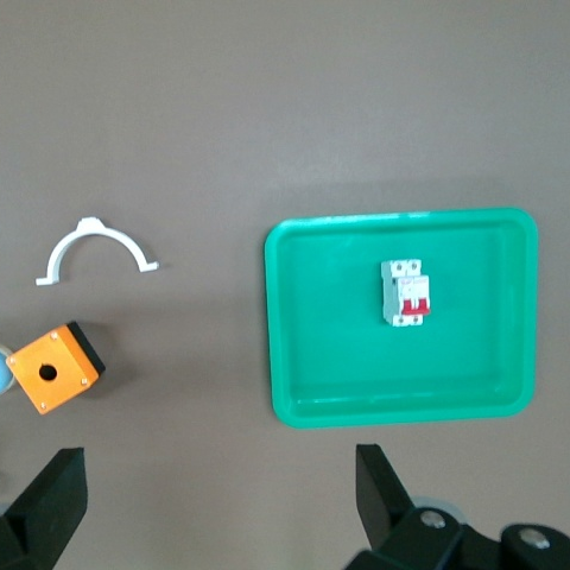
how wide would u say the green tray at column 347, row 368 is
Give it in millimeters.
332 mm
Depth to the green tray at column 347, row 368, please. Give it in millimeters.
602 mm
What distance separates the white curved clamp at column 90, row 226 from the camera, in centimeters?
56.4 cm
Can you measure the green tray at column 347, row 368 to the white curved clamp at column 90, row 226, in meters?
0.372 m
